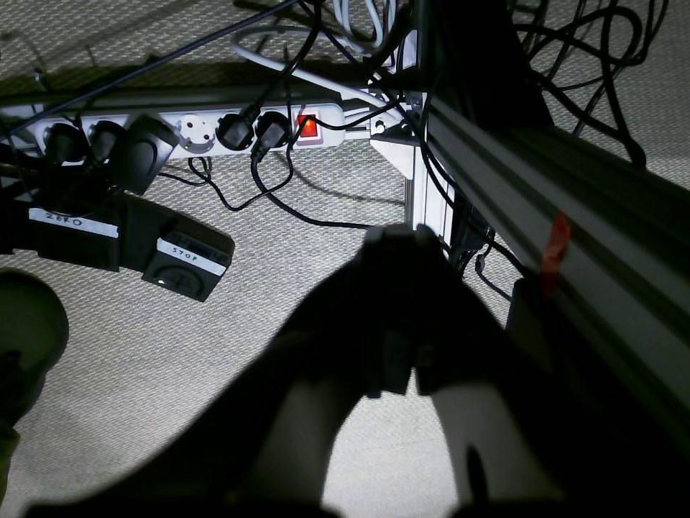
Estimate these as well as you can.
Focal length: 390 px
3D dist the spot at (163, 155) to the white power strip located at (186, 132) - 3 cm.
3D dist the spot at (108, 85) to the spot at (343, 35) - 22 cm.
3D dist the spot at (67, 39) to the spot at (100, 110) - 6 cm.
